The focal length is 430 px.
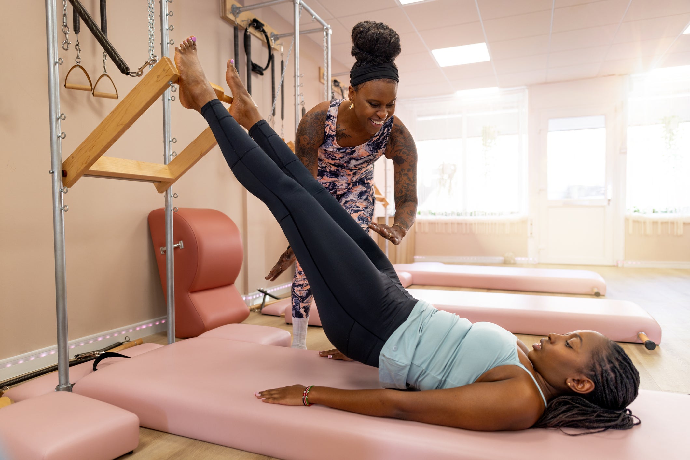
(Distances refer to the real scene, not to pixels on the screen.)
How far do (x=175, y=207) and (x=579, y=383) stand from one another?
1.78 meters

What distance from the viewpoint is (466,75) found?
5.55 metres

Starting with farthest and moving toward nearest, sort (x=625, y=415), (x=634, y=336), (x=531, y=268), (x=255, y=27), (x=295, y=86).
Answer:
(x=531, y=268)
(x=255, y=27)
(x=295, y=86)
(x=634, y=336)
(x=625, y=415)

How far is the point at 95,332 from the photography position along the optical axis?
2.20m

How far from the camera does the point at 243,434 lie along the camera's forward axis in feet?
3.73

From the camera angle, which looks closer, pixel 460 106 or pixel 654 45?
pixel 654 45

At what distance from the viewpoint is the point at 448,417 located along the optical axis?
0.99 metres

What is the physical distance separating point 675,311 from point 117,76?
3966 millimetres

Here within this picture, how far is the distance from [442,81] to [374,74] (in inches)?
191

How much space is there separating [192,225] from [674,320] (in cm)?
314

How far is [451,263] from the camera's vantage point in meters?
6.38

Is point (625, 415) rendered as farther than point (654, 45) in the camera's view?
No

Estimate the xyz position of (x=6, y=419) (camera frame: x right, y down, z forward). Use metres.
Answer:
(-0.86, 0.48, 1.08)

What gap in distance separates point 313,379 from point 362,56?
3.46ft

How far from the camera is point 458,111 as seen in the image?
6418 mm

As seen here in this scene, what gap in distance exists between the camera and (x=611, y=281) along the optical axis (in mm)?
4504

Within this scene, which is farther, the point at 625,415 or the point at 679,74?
the point at 679,74

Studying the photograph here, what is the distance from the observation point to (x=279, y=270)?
5.50ft

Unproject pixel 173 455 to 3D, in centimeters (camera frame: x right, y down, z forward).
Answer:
(-46, 60, 114)

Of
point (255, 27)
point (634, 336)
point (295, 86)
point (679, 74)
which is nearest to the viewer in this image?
point (634, 336)

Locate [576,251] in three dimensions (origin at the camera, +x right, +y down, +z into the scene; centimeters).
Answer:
(324, 30, 596)

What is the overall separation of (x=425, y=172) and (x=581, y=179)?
214cm

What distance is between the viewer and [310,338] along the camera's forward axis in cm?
249
